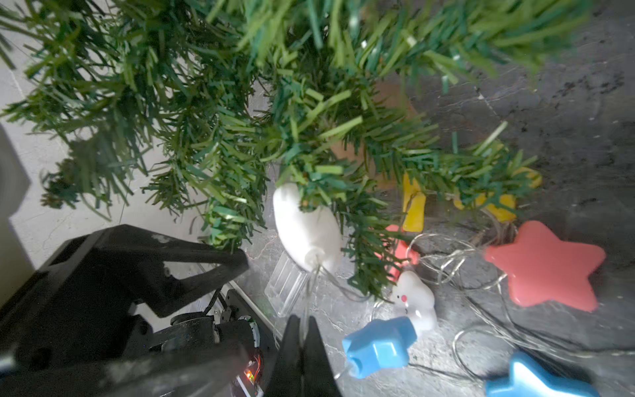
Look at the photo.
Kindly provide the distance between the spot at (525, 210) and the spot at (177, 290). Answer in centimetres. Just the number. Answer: 26.1
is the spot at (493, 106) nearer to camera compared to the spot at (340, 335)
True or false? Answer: True
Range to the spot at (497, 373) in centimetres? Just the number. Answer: 17.5
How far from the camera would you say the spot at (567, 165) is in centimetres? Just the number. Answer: 16.8
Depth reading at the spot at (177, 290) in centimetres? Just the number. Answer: 13.1
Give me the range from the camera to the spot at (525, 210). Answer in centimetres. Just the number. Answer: 17.8
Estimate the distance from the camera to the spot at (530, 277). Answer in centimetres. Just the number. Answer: 15.7
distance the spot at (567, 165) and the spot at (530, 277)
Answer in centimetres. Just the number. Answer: 8.6
